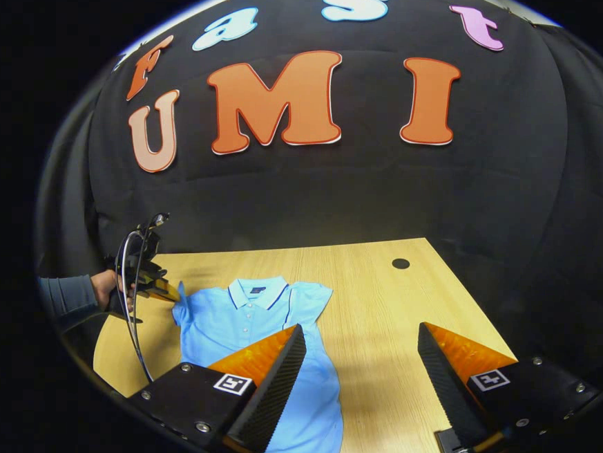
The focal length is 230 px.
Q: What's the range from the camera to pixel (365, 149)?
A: 52.8 centimetres
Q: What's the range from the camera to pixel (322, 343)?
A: 37.9 centimetres
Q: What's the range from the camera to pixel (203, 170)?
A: 60.0 centimetres
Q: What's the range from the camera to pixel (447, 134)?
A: 46.1 centimetres
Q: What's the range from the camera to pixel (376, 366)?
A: 30.5 centimetres
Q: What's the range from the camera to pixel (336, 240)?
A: 71.6 centimetres
